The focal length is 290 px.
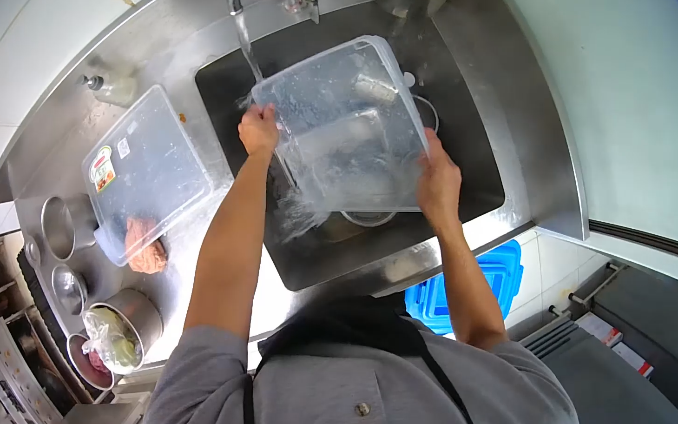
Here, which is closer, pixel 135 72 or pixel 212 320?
pixel 212 320

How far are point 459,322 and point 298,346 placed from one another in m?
0.262

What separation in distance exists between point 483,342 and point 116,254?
2.346 ft

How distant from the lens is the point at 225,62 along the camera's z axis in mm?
531

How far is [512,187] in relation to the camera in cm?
54.7

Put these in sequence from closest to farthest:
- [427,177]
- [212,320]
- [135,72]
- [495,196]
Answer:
[212,320] < [427,177] < [135,72] < [495,196]

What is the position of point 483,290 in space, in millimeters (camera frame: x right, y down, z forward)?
(229, 116, 392)

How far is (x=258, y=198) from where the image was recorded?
42.4 centimetres

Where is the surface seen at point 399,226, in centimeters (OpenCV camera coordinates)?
(18.5, 4.2, 86.6)

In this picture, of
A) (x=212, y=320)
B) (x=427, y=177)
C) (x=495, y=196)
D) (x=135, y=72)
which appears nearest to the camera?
(x=212, y=320)

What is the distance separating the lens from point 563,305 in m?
1.493

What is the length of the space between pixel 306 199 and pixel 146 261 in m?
0.372

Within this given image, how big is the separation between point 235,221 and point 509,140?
56.6 centimetres

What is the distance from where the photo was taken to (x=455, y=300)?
0.404 metres

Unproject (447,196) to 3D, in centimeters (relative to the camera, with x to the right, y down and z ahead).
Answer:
(15.6, -2.4, 38.8)

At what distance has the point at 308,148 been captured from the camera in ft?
1.962

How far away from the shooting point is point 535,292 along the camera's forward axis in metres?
1.599

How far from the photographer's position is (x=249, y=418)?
17.4 centimetres

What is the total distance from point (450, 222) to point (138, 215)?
22.78 inches

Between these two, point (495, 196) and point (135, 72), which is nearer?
point (135, 72)

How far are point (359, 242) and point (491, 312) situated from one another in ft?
1.484

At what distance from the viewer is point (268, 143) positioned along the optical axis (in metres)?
0.481
